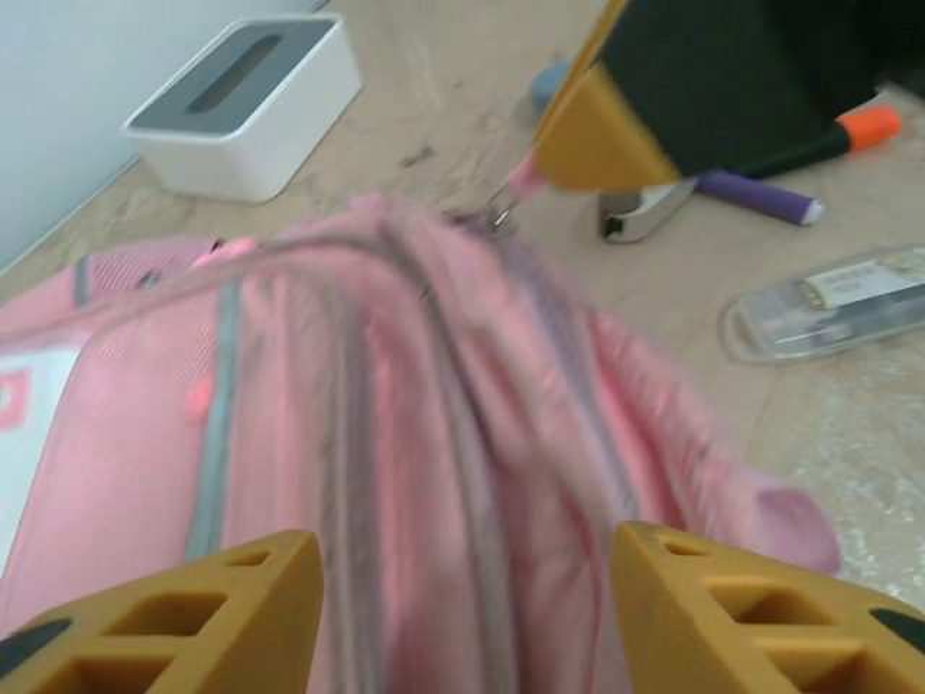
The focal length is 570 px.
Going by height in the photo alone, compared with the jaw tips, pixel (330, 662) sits lower.
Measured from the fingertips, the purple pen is 33 centimeters away.
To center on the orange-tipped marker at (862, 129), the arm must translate right.
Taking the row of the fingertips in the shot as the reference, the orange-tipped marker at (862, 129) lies above it.
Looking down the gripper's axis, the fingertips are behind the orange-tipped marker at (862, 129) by 31 centimeters.
